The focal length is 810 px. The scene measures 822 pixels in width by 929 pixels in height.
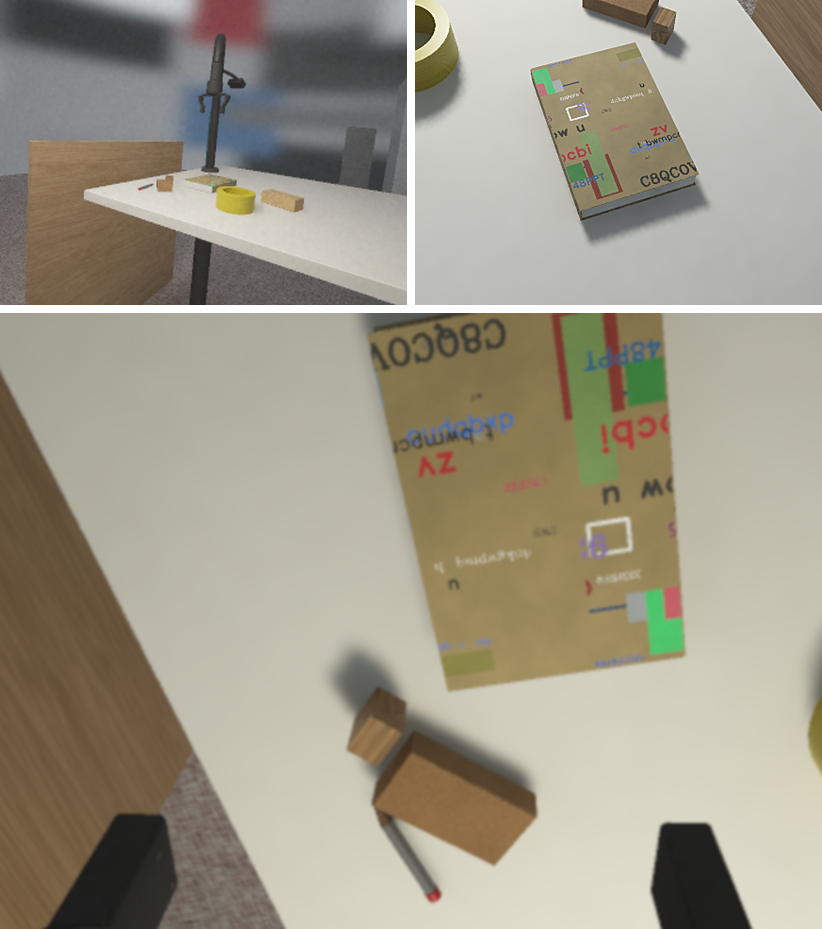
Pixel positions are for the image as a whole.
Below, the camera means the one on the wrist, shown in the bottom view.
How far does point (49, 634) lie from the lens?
83.7 cm

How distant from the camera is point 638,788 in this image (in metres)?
0.482

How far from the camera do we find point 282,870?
20.98 inches

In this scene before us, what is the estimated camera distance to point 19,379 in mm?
402

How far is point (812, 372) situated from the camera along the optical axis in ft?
1.205

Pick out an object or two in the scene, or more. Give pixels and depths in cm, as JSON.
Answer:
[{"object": "book", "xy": [539, 479], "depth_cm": 37.7}, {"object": "pencil", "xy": [409, 857], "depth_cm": 50.8}, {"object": "block", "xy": [376, 726], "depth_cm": 43.9}, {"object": "box", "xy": [453, 799], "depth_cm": 46.8}]

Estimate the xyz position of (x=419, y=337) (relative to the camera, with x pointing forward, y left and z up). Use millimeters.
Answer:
(353, -4, 123)

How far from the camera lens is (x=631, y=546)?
0.388m

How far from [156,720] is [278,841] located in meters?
0.520

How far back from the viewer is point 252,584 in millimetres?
441

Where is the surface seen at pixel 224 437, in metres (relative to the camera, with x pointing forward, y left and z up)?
(0.405, 0.091, 0.090)

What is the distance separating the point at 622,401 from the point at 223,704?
0.278m

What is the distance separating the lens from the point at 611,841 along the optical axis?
50.2 centimetres

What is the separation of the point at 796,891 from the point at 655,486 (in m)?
0.308
